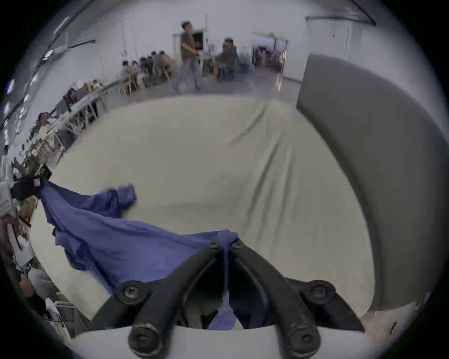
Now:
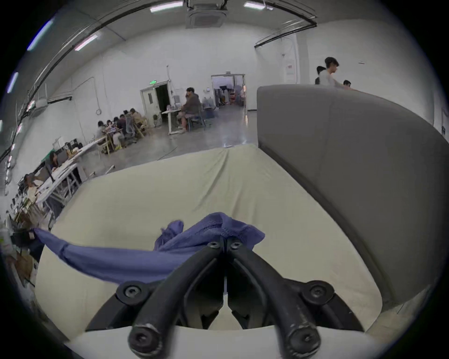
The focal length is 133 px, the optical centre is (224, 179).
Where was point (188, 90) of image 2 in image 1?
[226, 40]
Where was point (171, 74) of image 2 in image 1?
[208, 23]
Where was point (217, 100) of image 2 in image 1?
[253, 59]
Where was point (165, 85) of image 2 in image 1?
[200, 33]
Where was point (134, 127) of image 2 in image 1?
[161, 68]
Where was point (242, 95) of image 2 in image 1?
[280, 61]
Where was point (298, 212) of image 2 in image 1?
[330, 177]
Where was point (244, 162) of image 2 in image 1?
[283, 116]
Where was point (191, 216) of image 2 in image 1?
[226, 148]
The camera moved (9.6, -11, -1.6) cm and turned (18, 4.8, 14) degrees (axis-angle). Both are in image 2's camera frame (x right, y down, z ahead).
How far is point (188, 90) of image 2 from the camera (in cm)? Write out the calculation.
Match in image 1: (226, 40)
Lens distortion: too large to triangulate
Depth by eye ≈ 321.9 cm
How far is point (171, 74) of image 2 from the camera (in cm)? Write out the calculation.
Match in image 1: (208, 23)
Lens distortion: too large to triangulate
Depth by eye ≈ 458.3 cm
